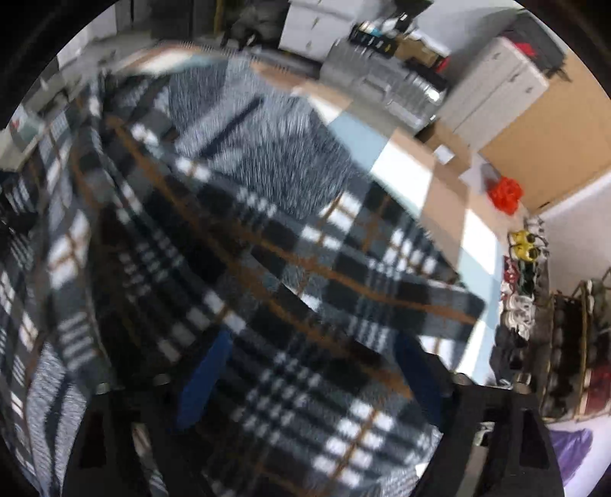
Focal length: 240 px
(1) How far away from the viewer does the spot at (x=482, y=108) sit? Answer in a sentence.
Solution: The range from the camera to the spot at (x=482, y=108) is 23.9 inches.
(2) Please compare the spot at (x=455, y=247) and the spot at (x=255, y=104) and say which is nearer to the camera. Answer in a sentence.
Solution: In the comparison between the spot at (x=455, y=247) and the spot at (x=255, y=104), the closer to the camera is the spot at (x=255, y=104).
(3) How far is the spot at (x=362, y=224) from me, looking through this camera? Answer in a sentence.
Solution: The picture puts the spot at (x=362, y=224) at a depth of 6.4 inches.
